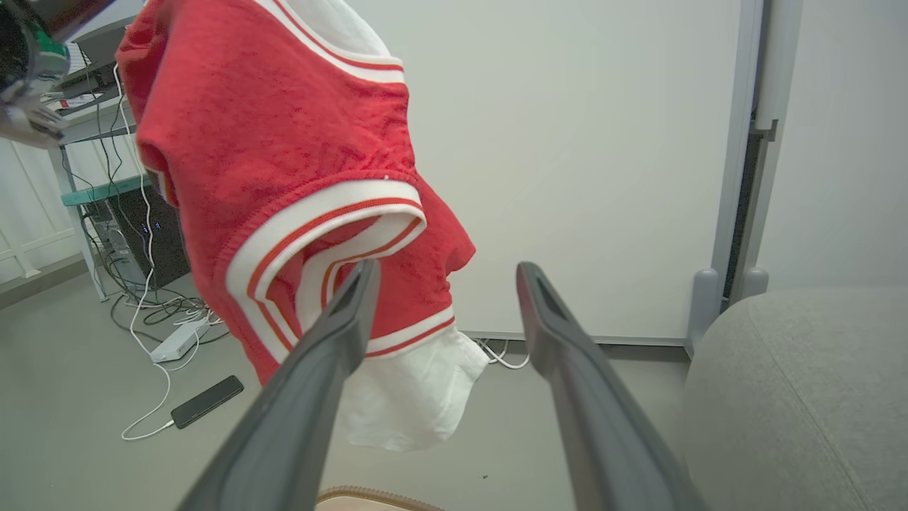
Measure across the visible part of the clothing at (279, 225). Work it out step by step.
Real size ≈ 10.6 cm
Opposite edges: (191, 261), (416, 172)
Size in the image = sqrt((416 - 191)^2 + (261 - 172)^2) = 242 px
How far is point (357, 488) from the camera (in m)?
0.45
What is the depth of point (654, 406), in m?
0.68
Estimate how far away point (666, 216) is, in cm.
62.5
